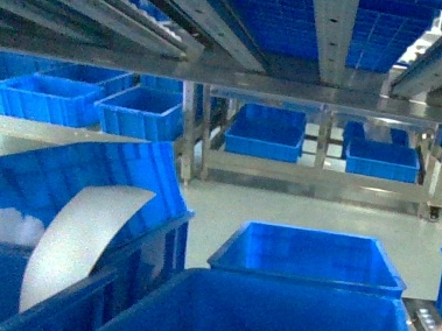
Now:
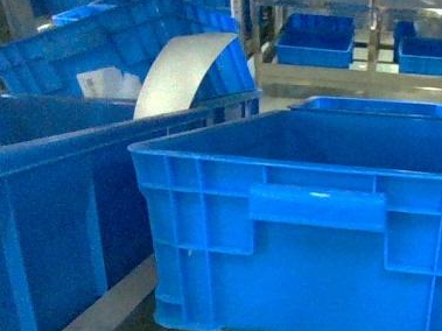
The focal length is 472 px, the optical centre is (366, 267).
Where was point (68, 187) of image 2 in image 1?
out of view
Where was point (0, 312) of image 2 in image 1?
out of view
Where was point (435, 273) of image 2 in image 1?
out of view
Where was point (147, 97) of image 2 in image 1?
[45, 256]
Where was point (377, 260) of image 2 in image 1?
out of view
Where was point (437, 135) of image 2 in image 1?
[362, 308]
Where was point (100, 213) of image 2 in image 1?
out of view
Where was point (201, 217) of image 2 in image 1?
out of view
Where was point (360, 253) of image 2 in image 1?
out of view
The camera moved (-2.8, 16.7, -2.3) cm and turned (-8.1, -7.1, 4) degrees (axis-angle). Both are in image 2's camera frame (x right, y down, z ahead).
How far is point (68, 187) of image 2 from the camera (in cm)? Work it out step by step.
In image 1: out of view, so can't triangulate
Estimated depth ~ 37.5 cm
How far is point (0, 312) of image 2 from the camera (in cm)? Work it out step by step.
In image 1: out of view, so can't triangulate
Estimated depth ~ 32.5 cm
